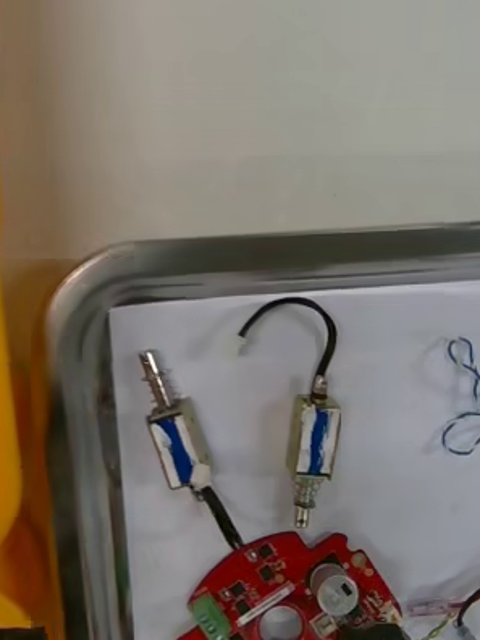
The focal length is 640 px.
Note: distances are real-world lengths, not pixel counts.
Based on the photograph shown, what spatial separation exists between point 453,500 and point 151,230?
6.72 inches

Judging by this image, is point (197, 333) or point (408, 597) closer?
point (197, 333)

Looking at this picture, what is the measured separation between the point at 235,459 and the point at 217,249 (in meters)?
0.09

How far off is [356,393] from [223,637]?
112mm

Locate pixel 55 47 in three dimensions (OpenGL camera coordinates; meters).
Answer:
(-0.064, 0.095, -0.221)

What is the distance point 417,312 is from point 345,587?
112 millimetres

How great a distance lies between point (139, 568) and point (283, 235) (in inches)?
5.59

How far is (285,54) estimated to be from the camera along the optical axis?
0.24 meters

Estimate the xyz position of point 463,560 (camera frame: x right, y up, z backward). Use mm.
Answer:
(97, -105, -279)

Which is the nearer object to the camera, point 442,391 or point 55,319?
point 55,319

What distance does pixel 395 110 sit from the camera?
25.1 centimetres

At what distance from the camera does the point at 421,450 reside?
0.27 meters

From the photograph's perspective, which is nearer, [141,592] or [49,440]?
[49,440]

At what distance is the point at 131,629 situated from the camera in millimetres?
249

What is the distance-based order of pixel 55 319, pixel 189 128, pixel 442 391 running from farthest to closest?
pixel 442 391 → pixel 189 128 → pixel 55 319

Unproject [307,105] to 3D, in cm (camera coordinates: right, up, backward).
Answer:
(2.5, 8.0, -24.3)

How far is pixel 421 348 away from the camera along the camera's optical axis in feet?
0.86

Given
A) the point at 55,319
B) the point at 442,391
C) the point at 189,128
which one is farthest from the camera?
the point at 442,391

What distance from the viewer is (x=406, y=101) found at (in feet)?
0.82

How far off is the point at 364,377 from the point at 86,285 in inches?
4.69

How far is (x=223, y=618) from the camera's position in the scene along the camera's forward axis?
25.2 cm

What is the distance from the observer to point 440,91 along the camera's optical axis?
25.4cm

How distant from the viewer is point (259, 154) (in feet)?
0.79
